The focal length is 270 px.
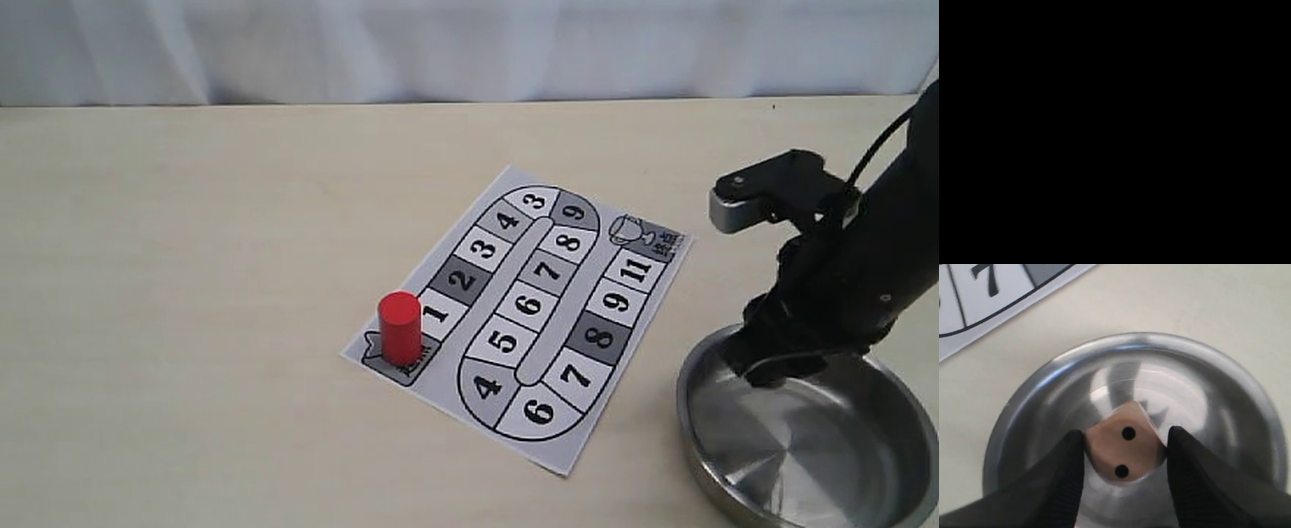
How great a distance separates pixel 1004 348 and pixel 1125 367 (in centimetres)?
8.5

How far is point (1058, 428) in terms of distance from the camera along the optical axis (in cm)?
18.8

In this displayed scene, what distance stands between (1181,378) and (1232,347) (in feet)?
0.131

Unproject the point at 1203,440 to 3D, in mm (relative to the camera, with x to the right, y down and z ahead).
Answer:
(63, 39, 192)

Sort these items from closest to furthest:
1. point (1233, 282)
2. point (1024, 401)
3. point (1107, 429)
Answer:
1. point (1107, 429)
2. point (1024, 401)
3. point (1233, 282)

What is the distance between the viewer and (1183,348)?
0.494ft

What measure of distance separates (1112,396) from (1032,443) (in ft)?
0.201

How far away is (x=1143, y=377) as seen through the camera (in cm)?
18.8

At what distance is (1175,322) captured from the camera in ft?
0.605

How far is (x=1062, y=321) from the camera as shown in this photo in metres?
0.185

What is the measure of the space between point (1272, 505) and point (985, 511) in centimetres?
6.6

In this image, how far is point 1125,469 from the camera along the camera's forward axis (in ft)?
0.371

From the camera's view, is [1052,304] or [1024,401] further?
[1052,304]

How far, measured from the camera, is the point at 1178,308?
0.600 ft

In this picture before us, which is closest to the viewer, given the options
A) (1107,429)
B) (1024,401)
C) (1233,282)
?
(1107,429)

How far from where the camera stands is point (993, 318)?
18.5cm

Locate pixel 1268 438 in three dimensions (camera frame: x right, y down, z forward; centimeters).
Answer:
(9.2, 3.1, 16.3)

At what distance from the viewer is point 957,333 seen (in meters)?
0.187

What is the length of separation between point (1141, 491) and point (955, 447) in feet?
0.451

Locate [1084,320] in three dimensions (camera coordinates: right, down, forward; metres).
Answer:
(-0.021, -0.044, 0.185)

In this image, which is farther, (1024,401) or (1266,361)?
(1266,361)

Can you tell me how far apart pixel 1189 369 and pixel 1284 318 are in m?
0.071

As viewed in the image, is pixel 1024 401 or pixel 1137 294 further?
pixel 1137 294
